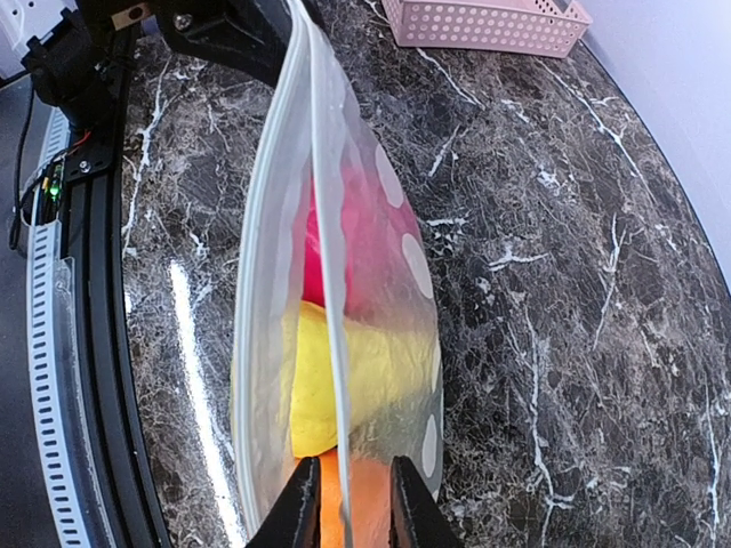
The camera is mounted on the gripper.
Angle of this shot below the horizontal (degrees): 70
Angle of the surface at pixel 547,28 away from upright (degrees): 4
